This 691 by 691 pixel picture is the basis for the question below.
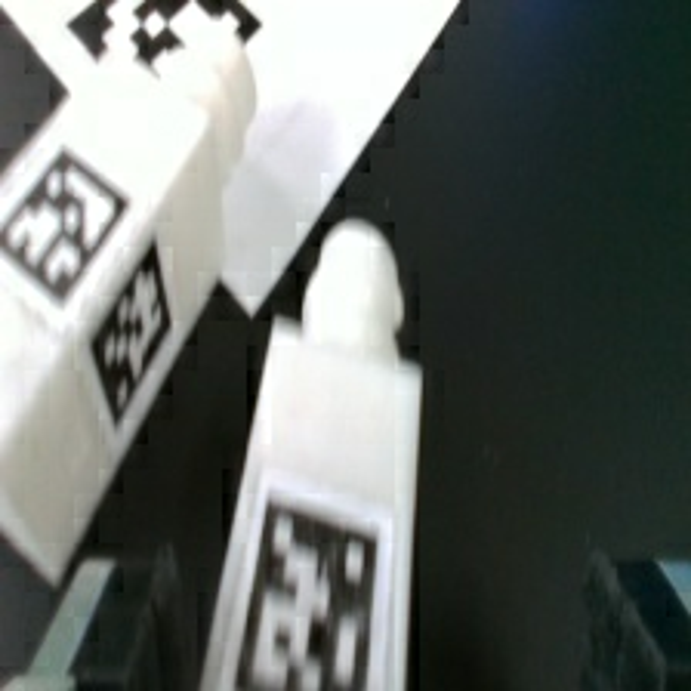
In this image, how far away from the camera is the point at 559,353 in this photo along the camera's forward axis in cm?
14.3

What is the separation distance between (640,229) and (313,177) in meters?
0.11

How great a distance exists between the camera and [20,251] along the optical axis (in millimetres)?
98

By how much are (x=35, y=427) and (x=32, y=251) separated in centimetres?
2.2

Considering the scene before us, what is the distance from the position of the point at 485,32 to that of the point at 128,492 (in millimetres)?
160

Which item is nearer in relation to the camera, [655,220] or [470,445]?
[470,445]

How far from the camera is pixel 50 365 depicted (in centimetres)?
9.1

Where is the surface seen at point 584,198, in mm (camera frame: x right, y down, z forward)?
(80, -27, 167)

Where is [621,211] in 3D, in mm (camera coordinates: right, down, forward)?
(93, -25, 167)

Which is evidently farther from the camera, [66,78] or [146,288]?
[66,78]

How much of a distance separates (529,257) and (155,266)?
0.11 metres

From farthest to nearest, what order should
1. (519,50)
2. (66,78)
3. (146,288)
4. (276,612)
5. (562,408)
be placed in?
(519,50) > (66,78) > (562,408) > (146,288) > (276,612)

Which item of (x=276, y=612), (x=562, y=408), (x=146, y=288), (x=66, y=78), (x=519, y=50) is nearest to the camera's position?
(x=276, y=612)

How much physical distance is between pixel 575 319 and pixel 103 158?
13.1 centimetres

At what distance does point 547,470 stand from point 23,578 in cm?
12.5

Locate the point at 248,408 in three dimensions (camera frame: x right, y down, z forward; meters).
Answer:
(-0.026, 0.010, 0.124)

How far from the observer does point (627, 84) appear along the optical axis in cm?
19.3

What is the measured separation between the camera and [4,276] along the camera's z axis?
0.10 metres

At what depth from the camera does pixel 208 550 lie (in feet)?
0.36

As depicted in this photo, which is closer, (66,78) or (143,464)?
(143,464)

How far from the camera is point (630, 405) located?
0.14 metres

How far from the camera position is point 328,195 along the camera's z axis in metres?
0.15

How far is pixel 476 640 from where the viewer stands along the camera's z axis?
111 millimetres
